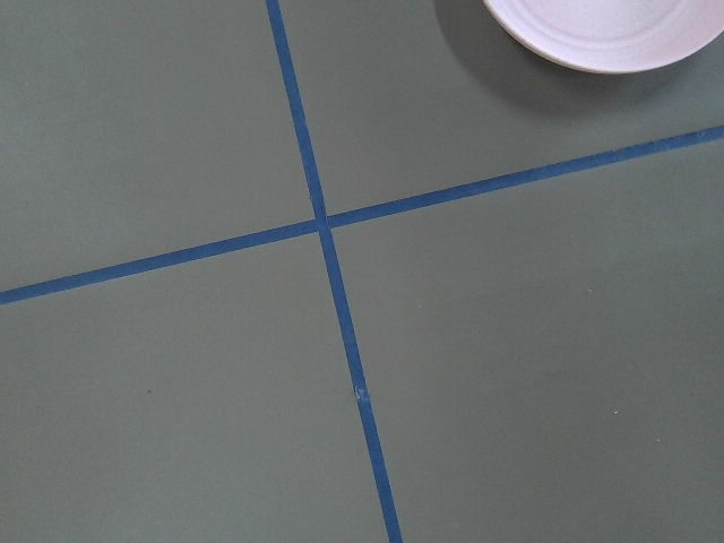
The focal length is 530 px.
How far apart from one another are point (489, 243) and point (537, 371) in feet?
0.345

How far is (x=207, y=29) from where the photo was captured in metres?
0.418

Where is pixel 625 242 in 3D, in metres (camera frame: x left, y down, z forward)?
(-0.203, -0.025, 0.407)

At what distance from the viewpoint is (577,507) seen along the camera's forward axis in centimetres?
40.0

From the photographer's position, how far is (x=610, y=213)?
40.8 cm

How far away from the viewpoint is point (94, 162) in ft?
1.360

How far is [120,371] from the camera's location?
16.05 inches

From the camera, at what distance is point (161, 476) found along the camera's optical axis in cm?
40.4

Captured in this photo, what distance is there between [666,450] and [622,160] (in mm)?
226

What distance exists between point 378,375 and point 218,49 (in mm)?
286

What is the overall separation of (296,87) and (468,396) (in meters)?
0.276

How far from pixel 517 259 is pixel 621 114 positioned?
0.140 meters

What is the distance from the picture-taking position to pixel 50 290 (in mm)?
411

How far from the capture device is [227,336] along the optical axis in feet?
1.338

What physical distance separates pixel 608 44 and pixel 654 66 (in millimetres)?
41

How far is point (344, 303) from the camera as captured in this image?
40.8cm

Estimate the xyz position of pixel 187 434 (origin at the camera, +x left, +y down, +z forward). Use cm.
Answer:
(13.5, 12.4, 40.5)

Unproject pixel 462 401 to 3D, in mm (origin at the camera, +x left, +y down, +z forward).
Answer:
(-76, 97, 404)
